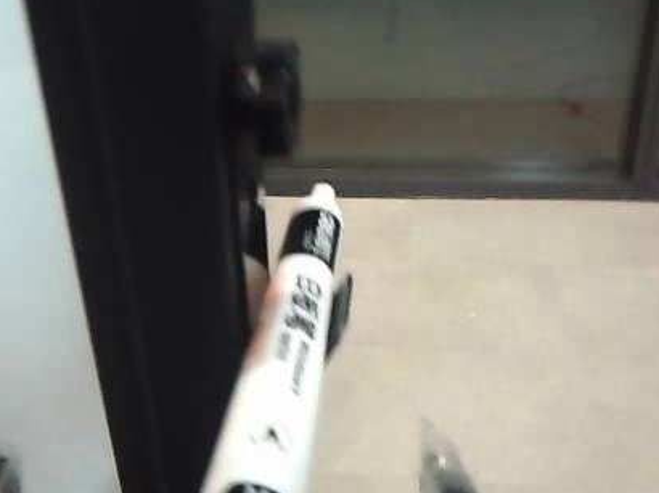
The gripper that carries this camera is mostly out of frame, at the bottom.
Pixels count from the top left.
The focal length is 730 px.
fingertips → the pen near column 277, row 389	0.03 meters
